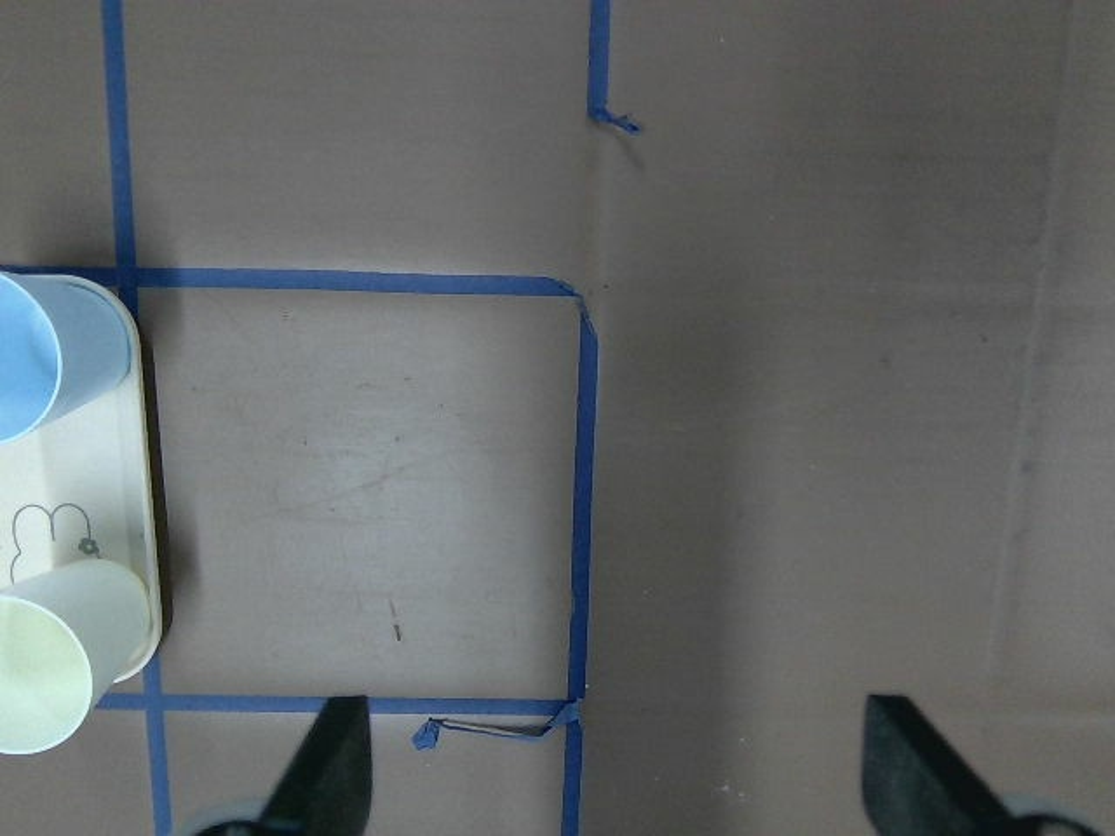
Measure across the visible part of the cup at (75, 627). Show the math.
Physical span: about 8.8 cm
Edge pixels: (75, 561), (75, 730)
Span in pixels = 730 - 561 = 169 px
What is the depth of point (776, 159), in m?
0.41
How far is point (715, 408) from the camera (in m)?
0.43
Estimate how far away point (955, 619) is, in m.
0.46
